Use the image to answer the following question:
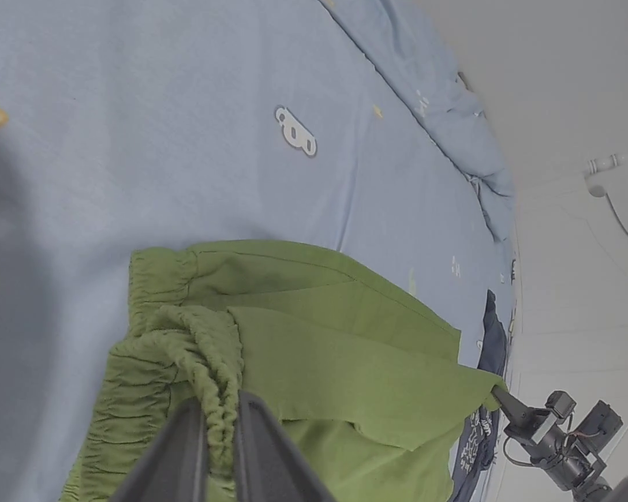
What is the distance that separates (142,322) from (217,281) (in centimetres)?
4.5

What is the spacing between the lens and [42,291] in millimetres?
96

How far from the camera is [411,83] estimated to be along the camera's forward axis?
49.3cm

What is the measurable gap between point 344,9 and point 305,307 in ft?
1.457

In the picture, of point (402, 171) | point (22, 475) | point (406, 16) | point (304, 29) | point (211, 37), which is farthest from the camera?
point (406, 16)

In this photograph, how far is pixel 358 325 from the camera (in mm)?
256

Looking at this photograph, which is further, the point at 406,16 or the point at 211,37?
the point at 406,16

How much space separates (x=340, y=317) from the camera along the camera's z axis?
9.28 inches

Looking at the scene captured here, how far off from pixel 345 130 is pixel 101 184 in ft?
0.841

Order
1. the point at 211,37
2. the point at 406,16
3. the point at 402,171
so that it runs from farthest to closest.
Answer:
the point at 406,16 > the point at 402,171 > the point at 211,37

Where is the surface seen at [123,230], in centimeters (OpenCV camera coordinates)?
(-9.6, -1.1, 13.1)

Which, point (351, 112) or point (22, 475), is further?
point (351, 112)

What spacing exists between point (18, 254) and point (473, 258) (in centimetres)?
73.6

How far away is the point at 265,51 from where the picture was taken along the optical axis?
0.246 metres

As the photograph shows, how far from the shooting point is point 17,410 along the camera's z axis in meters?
0.077

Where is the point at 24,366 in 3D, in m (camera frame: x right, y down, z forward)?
(-0.122, 0.054, 0.084)

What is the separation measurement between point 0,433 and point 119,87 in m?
0.199

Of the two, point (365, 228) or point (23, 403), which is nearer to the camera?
point (23, 403)

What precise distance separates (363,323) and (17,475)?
260 millimetres

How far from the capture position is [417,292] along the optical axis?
387 millimetres

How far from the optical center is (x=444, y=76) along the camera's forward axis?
0.570 m

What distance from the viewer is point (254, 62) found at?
0.231 metres

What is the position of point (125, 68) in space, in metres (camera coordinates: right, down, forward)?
(-0.109, -0.117, 0.141)
